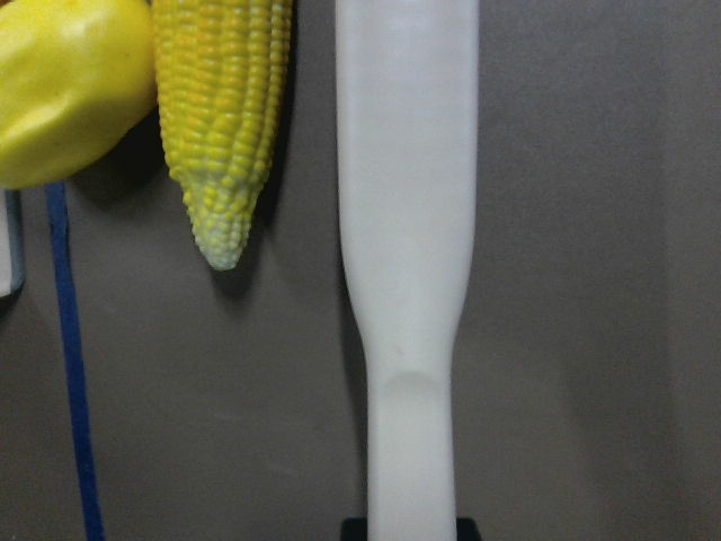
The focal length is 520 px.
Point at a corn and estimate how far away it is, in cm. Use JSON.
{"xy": [221, 50], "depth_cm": 17.3}
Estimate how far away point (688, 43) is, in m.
0.18
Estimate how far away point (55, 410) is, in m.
0.24
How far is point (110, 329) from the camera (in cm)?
23.1
